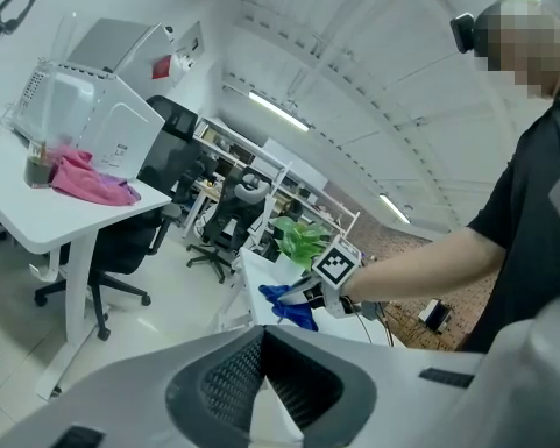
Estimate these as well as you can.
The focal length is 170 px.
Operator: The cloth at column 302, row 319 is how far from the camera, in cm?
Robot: 35.3 cm
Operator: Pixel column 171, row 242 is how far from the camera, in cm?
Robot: 191.4 cm
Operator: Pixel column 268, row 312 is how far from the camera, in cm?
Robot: 34.2 cm
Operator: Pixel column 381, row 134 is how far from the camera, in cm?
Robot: 260.6 cm
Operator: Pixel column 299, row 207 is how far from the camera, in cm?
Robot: 180.9 cm
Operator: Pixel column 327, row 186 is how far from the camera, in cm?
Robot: 483.0 cm
